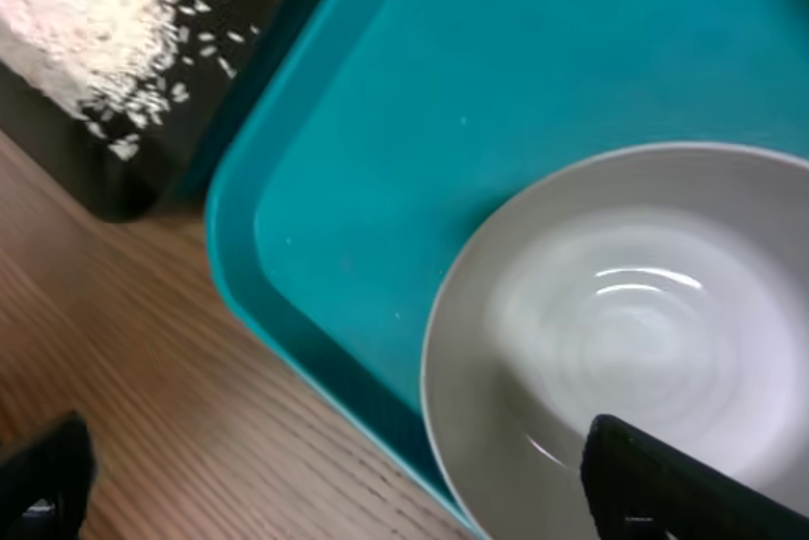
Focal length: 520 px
> Which direction, right or left, gets the teal tray at [464, 78] over to the white bowl at [641, 301]?
right
> In the picture, does the path from the teal tray at [464, 78] to the white bowl at [641, 301] go down or up?
down
> With a forward move of 63 millimetres, do the fingertips end up beyond where they'd be level with the teal tray at [464, 78]? (Y/N)
N
